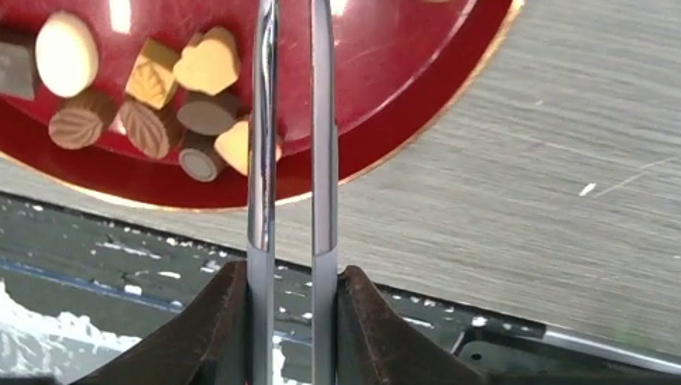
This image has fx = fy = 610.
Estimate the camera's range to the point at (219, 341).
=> 9.3 cm
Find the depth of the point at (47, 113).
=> 29.9 cm
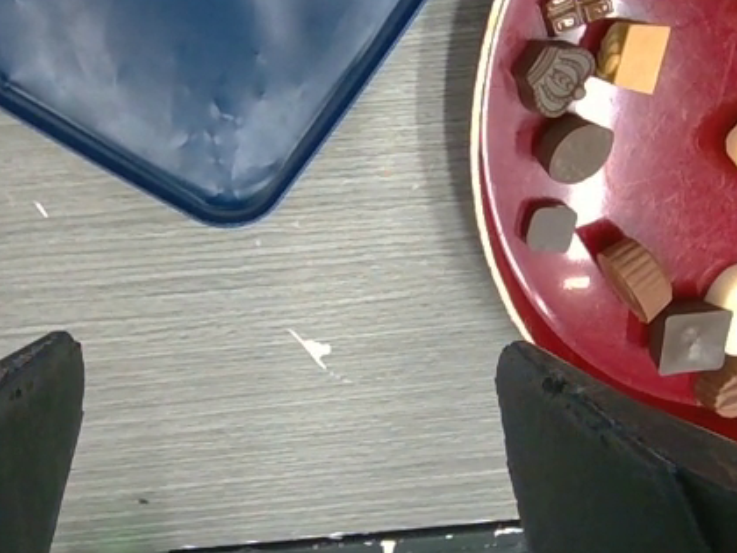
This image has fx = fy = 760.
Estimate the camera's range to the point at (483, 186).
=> 27.8 cm
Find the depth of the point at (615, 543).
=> 9.7 cm
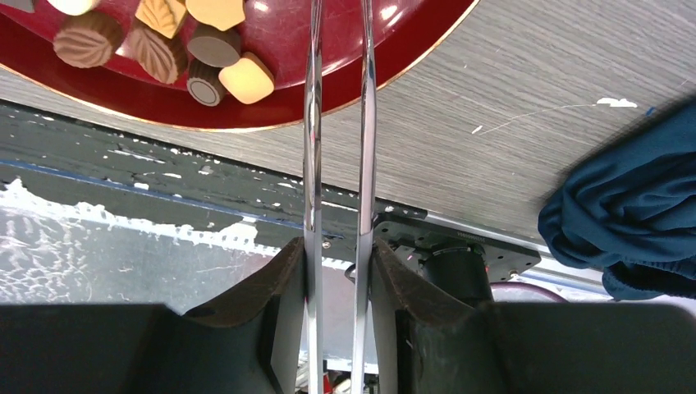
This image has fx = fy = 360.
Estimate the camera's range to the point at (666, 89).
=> 22.8 cm
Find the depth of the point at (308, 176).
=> 12.0 cm
